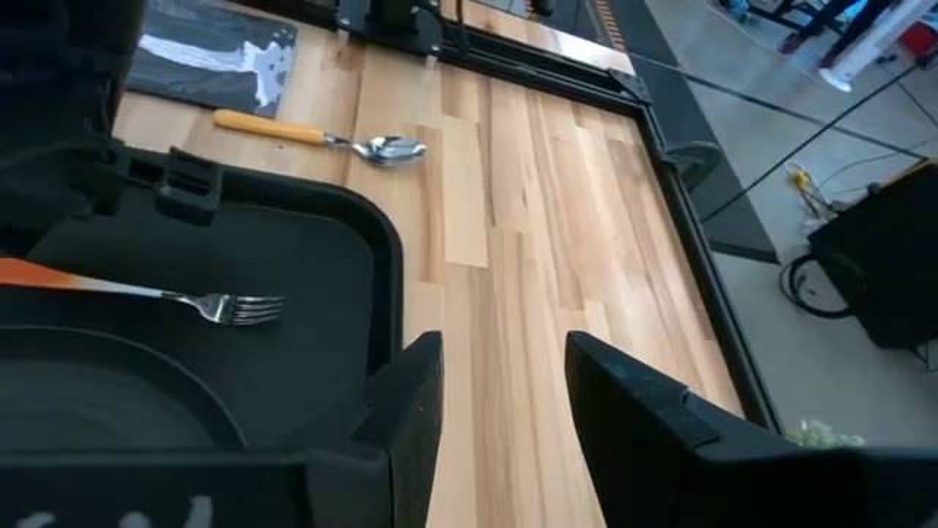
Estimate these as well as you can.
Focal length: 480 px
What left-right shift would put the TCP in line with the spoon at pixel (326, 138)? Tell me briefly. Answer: Probably 5.8 in left.
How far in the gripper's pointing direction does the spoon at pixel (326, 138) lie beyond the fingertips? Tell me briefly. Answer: 15.2 in from the fingertips.
